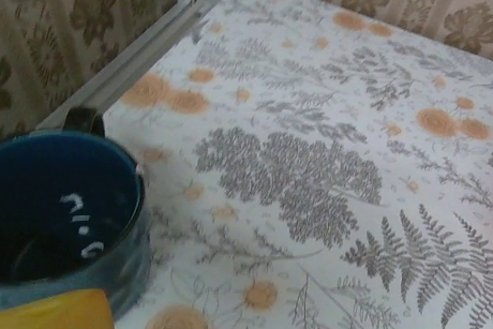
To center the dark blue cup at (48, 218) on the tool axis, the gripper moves 16 cm left and 7 cm down.
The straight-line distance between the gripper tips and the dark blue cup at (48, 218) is 22 cm.
